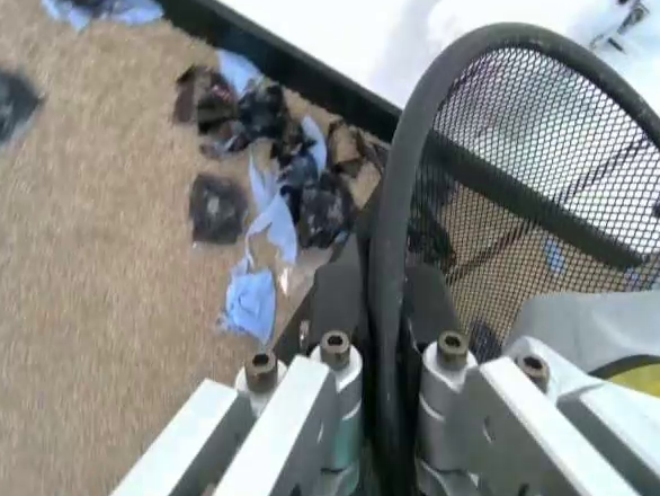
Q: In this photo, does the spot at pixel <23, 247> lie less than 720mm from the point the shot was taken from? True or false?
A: true
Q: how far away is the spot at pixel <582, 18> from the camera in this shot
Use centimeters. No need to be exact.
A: 23cm
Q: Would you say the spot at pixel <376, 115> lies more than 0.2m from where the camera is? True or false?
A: true
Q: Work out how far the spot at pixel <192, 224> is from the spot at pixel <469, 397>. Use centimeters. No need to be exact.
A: 36cm
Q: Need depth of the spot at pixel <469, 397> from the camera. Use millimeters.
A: 76mm
